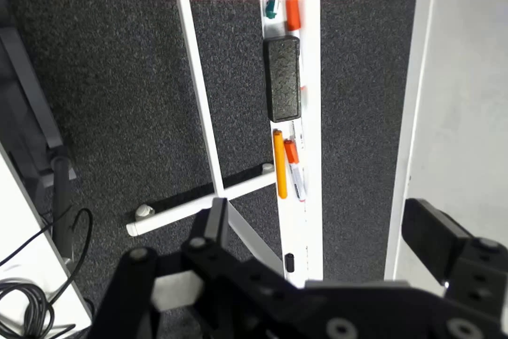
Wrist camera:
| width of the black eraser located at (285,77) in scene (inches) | 2.1 |
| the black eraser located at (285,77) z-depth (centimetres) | 48.9 |
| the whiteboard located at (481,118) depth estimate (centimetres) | 30.7 |
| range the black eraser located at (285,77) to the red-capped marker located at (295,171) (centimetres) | 18.8 |
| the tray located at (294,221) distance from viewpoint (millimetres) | 674 |
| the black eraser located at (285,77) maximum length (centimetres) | 12.7 |
